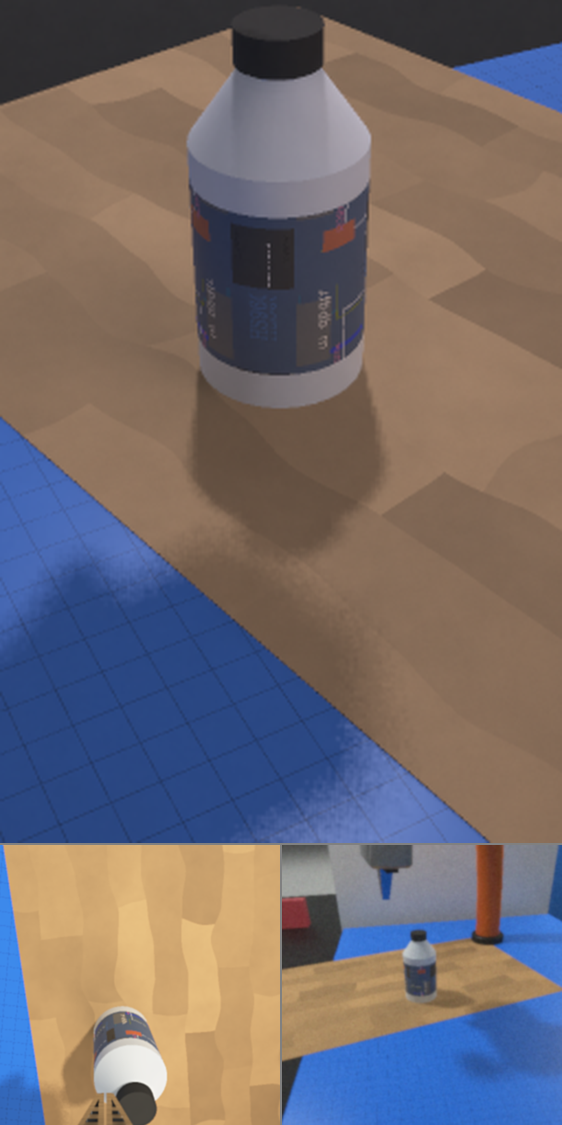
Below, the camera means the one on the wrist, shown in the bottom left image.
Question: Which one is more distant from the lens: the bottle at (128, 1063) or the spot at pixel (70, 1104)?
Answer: spot at pixel (70, 1104)

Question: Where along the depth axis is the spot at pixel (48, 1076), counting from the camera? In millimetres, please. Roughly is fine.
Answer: 374

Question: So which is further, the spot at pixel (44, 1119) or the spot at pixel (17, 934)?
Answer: spot at pixel (44, 1119)

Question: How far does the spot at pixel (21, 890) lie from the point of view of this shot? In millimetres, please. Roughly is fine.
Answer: 311

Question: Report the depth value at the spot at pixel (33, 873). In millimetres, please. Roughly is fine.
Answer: 308

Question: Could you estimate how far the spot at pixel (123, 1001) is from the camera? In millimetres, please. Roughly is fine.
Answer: 361

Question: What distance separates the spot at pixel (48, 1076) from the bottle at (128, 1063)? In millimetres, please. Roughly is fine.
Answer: 153

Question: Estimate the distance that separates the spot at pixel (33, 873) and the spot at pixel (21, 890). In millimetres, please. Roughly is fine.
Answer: 21

